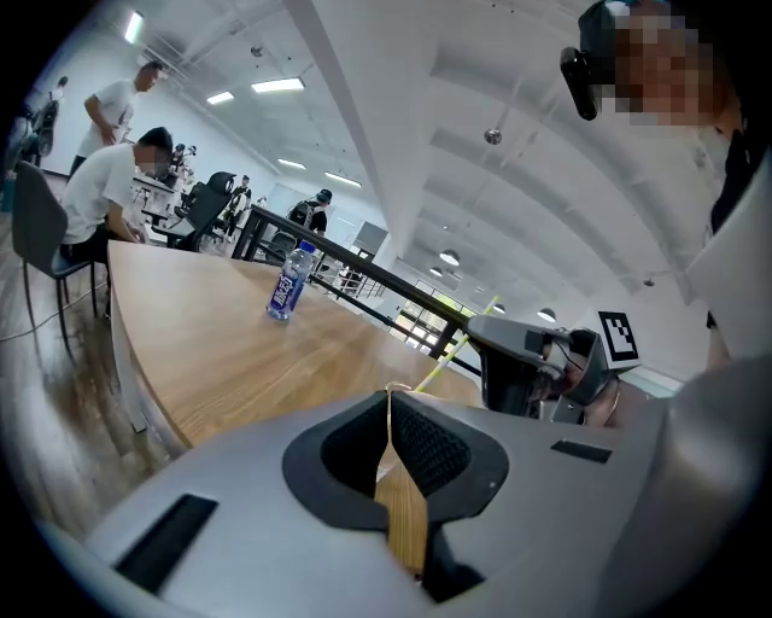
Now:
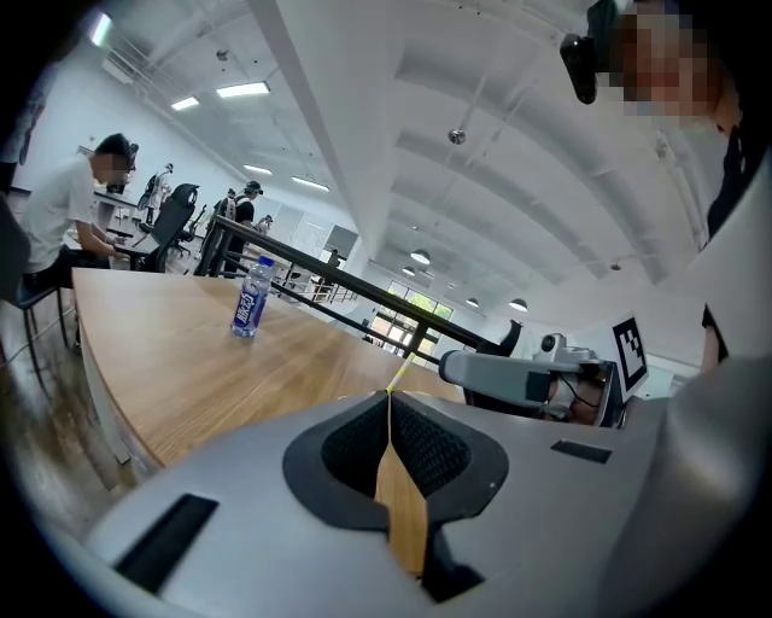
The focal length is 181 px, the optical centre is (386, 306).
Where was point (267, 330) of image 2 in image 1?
[301, 315]
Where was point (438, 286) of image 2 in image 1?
[465, 289]
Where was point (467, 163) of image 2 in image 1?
[502, 165]
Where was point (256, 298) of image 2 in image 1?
[295, 282]
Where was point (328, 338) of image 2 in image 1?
[359, 328]
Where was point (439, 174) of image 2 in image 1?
[473, 174]
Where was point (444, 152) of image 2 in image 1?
[479, 152]
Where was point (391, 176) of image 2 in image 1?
[424, 175]
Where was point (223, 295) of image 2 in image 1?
[258, 278]
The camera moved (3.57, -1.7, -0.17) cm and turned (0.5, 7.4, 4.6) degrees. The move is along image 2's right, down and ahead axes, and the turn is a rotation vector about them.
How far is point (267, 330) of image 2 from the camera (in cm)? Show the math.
In image 1: (301, 315)
Lens distortion: too large to triangulate
Depth ≈ 49.5 cm
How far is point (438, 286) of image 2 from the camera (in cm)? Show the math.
In image 1: (465, 289)
Lens distortion: small
Without the rotation = (465, 289) rotated by (-0.5, -7.4, -4.6) degrees = (437, 286)
Parallax in x = 437 - 438 = -1 px, too small to triangulate
Depth ≈ 633.0 cm
